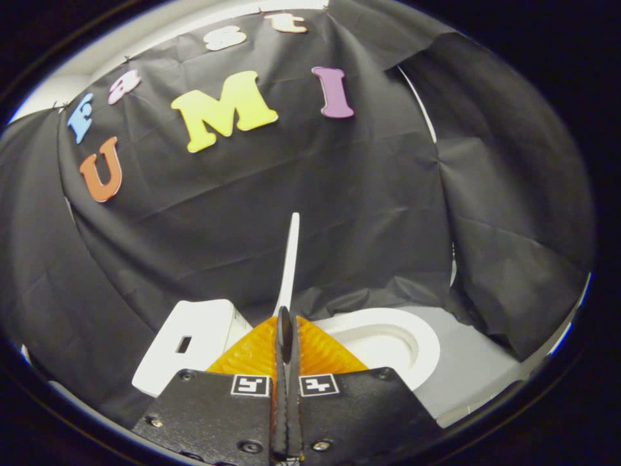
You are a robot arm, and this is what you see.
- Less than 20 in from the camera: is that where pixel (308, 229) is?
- no
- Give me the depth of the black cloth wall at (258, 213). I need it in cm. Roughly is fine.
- ~89 cm
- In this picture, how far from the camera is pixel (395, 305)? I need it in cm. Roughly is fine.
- ~109 cm
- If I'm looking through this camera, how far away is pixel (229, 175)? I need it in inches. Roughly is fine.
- ~31 in
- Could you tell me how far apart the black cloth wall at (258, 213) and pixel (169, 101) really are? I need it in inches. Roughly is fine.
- ~30 in
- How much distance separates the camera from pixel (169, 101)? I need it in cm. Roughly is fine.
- ~58 cm
